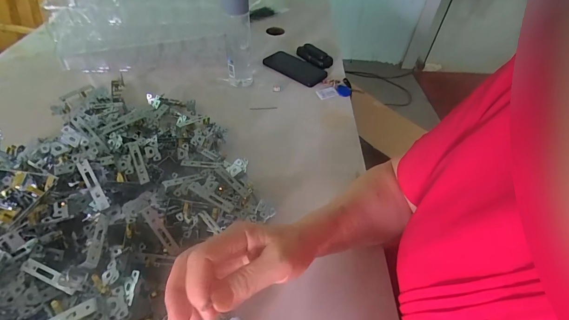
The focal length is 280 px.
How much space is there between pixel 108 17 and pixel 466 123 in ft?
2.375

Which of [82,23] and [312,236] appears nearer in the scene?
[312,236]

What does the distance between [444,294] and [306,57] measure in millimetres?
680

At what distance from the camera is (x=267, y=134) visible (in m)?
0.585

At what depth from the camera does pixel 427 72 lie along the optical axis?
2.398m

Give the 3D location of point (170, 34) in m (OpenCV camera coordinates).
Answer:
(-0.283, -0.310, 0.696)

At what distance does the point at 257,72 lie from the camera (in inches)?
28.76

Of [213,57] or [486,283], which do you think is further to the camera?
[213,57]

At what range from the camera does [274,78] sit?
2.331ft

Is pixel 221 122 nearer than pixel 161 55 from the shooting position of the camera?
Yes

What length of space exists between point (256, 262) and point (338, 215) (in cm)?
13.7

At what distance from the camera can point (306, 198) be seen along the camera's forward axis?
491 millimetres

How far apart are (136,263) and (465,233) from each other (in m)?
0.370

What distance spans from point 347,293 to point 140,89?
0.619 m

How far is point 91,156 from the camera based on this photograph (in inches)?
15.08

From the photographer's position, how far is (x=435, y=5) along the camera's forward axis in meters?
1.825

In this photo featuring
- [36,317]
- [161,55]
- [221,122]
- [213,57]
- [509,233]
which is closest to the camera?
[509,233]

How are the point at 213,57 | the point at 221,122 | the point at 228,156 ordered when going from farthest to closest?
the point at 213,57
the point at 221,122
the point at 228,156

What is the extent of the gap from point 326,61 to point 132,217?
61.6 cm

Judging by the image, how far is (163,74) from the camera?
28.11 inches

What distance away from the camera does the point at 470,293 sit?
22.4 centimetres

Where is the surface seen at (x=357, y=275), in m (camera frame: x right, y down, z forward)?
(0.094, 0.149, 0.363)

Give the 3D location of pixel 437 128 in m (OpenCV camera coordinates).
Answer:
(0.184, -0.038, 0.338)
